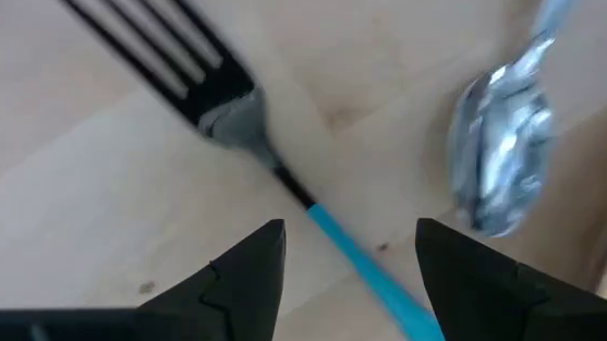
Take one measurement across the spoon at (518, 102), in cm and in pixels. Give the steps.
Real size ~ 3.0 cm
Endpoints: (465, 90), (550, 109)
Size in pixels = sqrt((550 - 465)**2 + (109 - 90)**2) = 87 px
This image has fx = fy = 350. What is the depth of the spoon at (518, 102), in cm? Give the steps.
Depth = focal length * real size / size in pixels = 350 * 3.0 / 87 = 12.1 cm
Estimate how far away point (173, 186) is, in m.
0.113
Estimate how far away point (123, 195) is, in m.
0.111
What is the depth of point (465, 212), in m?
0.115
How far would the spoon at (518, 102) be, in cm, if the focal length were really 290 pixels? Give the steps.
Depth = focal length * real size / size in pixels = 290 * 3.0 / 87 = 10.0 cm
